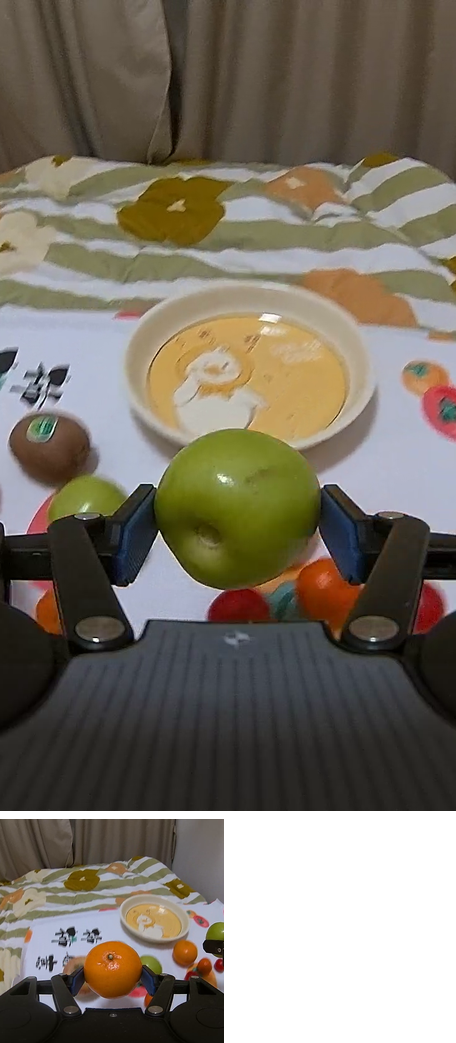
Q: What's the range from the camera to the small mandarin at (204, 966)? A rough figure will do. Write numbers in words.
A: ten inches
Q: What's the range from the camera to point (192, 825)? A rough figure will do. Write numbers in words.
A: thirty-four inches
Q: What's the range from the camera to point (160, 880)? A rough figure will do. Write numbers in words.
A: forty-one inches
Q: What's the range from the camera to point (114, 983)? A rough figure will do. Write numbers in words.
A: five inches
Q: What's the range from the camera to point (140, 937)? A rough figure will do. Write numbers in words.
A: thirteen inches
